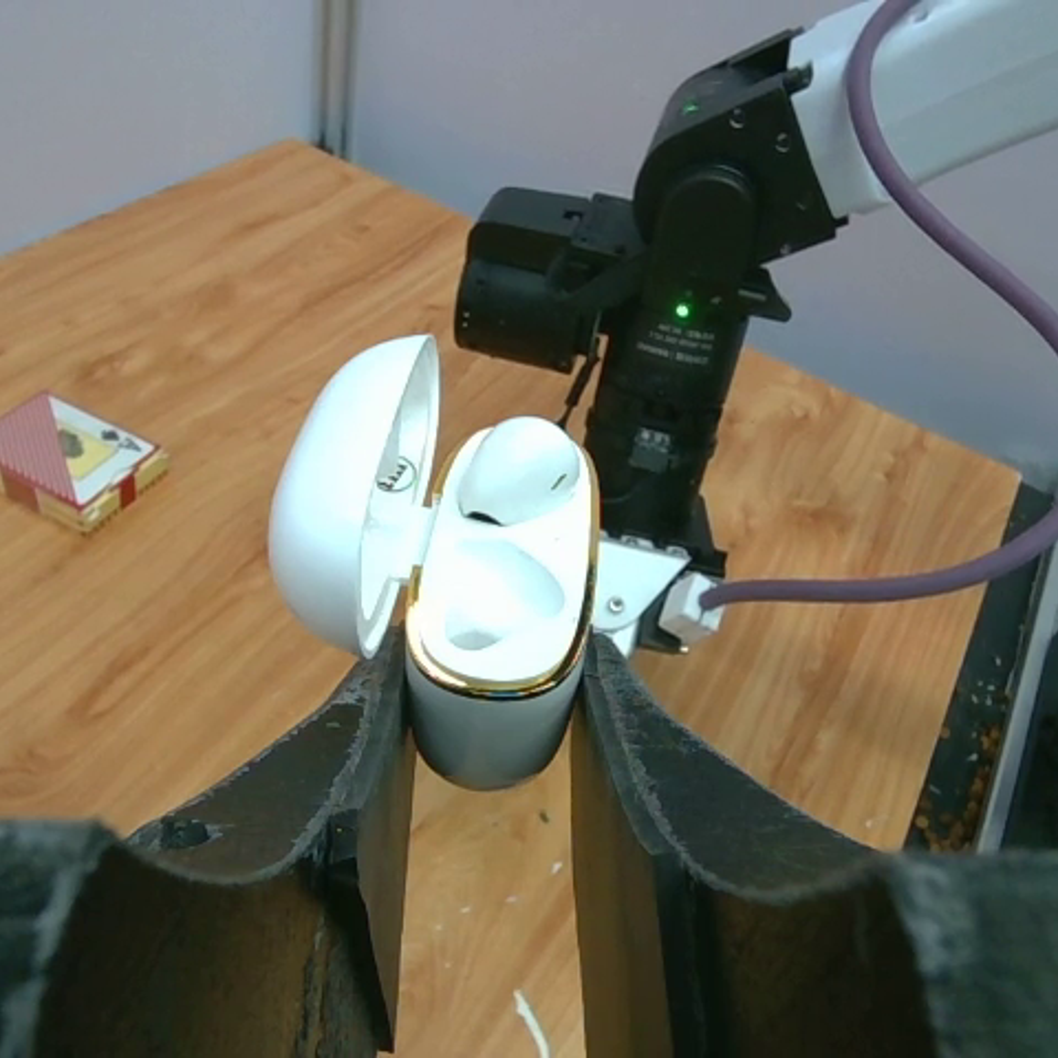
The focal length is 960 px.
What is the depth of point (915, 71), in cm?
29.8
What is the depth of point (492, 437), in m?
0.136
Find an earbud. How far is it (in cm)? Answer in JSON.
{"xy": [519, 479], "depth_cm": 13.1}
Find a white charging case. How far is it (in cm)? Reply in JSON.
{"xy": [362, 538], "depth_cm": 10.9}
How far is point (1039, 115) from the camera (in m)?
0.298
